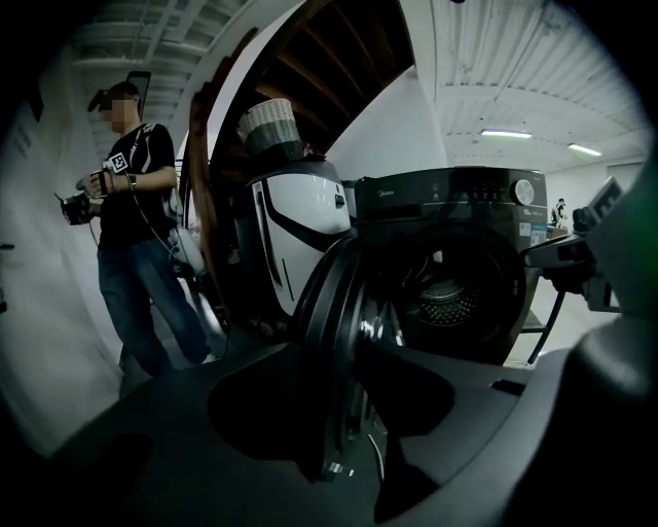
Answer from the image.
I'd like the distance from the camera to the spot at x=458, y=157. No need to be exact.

308 cm.

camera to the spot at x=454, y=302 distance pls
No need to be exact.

61 cm.

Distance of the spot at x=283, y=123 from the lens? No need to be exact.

71 cm.

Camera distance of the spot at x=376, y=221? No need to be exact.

46 cm.

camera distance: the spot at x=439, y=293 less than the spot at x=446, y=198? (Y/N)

N.

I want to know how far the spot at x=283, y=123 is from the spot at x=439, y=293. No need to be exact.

130 cm.

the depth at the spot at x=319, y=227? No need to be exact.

73 cm.

